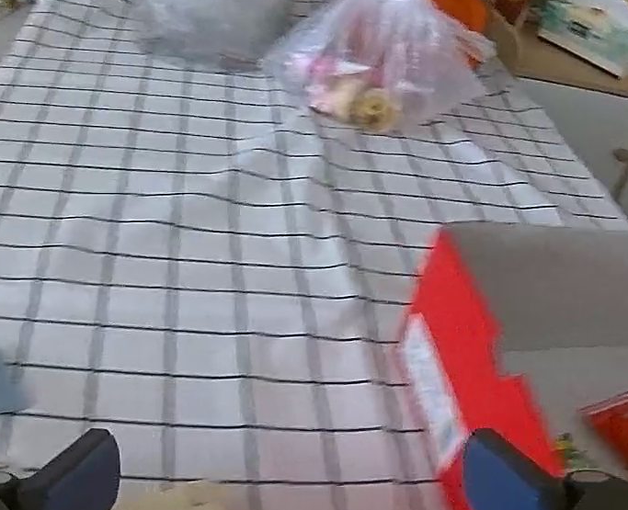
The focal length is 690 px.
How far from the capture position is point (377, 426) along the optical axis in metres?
0.417

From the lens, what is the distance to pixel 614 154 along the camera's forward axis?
1.062m

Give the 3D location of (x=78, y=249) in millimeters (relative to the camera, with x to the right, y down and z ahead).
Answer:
(-172, -5, 486)

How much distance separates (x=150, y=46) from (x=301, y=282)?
0.434 m

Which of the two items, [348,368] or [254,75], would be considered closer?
[348,368]

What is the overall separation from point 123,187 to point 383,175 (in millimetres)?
246

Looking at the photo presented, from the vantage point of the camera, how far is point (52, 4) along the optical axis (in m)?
0.821

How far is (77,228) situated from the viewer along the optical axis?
50.6cm

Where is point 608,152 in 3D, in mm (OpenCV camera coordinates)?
(483, -171, 1055)

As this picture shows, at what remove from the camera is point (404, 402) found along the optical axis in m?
0.437

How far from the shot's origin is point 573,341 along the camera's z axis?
19.85 inches

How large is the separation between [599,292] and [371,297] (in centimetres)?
17.0

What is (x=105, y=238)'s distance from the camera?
1.651 ft

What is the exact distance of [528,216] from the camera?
65.3cm

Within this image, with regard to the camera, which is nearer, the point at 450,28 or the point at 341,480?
the point at 341,480

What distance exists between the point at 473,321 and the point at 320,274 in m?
0.177

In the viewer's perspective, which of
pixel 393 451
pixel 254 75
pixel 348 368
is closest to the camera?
pixel 393 451

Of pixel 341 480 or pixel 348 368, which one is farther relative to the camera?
pixel 348 368

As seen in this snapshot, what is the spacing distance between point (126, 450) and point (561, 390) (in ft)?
0.998

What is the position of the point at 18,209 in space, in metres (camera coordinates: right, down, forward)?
(-0.233, -0.038, 0.511)

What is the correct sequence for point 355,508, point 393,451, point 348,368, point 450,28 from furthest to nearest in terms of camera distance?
point 450,28
point 348,368
point 393,451
point 355,508

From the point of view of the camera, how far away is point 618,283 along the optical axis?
1.557 feet

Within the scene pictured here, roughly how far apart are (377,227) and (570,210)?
0.770ft
